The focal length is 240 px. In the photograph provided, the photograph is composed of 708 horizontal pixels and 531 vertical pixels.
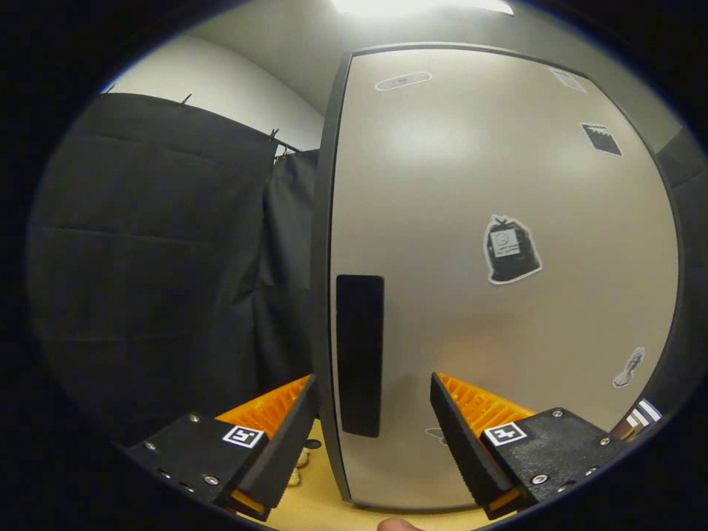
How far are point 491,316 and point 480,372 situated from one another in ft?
0.17

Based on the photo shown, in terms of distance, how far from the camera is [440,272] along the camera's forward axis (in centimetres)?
16.5

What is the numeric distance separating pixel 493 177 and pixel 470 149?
0.112ft

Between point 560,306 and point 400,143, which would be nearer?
point 560,306

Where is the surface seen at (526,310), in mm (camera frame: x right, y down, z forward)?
(126, 38, 137)

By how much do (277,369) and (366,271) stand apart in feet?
2.13

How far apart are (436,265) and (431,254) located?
0.01 meters

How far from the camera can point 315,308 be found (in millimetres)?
189

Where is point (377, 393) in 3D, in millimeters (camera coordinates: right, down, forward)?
(15, 104, 146)

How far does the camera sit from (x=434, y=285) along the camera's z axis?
16.6 centimetres

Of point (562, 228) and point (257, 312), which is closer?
point (562, 228)

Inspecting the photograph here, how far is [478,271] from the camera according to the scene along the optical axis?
0.504ft

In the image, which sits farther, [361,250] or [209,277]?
[209,277]

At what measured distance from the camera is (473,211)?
0.16 m

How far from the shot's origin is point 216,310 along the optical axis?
1.941ft

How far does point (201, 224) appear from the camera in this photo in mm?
544

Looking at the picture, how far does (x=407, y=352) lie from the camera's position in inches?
6.77

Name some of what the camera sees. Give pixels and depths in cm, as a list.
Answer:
- black vertical handle (359,354): 15.2 cm
